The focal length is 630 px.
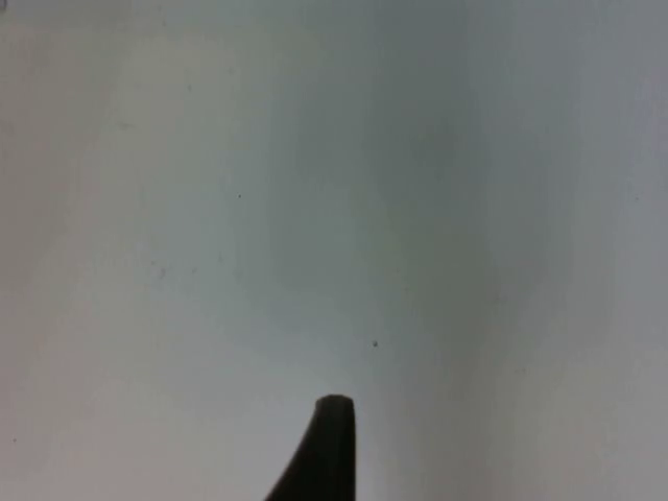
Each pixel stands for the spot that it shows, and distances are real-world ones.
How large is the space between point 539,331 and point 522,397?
0.034 meters

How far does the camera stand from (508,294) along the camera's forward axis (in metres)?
0.324

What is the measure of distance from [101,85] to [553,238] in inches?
9.71

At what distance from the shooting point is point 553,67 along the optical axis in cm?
33.1

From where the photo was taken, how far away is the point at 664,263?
32.3cm

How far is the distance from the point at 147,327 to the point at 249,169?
3.80 inches

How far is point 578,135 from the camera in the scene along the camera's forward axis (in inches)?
12.92

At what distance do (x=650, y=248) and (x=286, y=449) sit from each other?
0.209m

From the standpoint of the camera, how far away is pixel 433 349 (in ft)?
1.058

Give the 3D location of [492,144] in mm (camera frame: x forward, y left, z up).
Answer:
(329, -82, 64)

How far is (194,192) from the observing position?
0.331m

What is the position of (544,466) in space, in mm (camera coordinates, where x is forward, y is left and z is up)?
(318, -105, -98)

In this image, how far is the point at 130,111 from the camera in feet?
1.096

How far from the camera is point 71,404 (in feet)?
1.066

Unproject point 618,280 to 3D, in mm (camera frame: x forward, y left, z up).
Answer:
(323, -144, -6)

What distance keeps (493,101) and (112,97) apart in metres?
0.198

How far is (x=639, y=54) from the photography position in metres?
0.330

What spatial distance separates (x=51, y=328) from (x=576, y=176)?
0.279 metres
